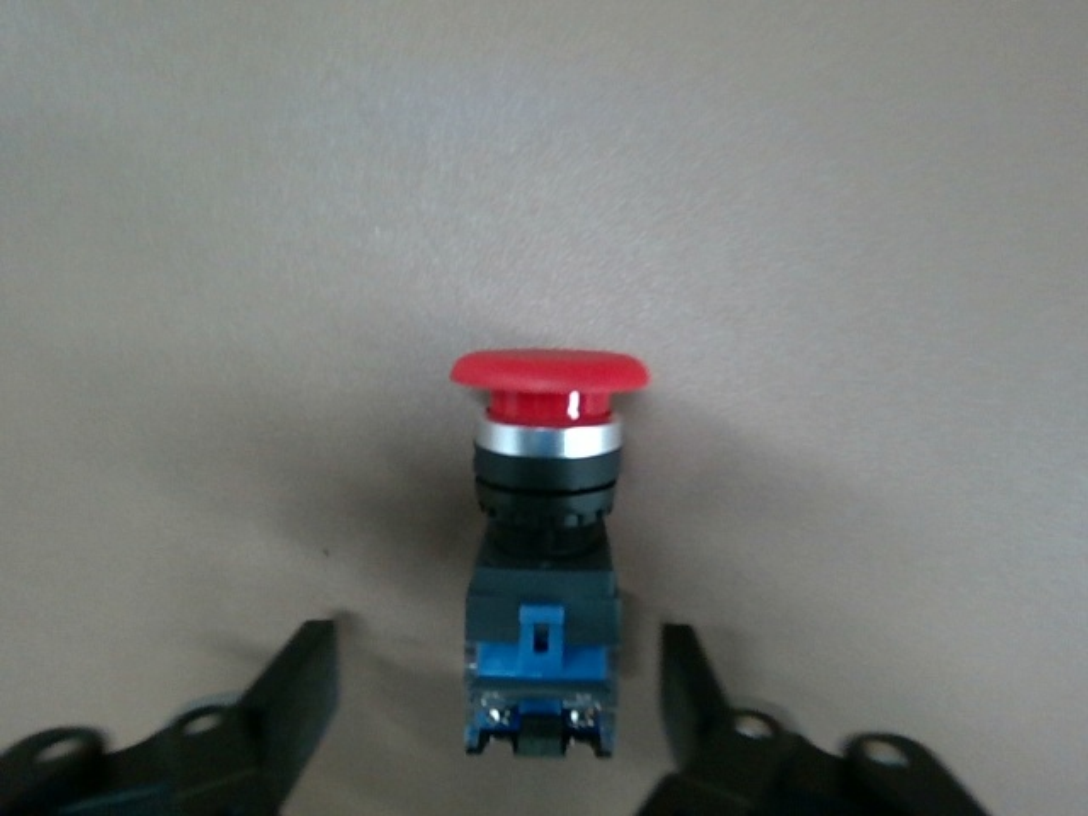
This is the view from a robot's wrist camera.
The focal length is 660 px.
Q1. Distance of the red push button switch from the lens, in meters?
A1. 0.119 m

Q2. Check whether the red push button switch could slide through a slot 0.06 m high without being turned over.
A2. yes

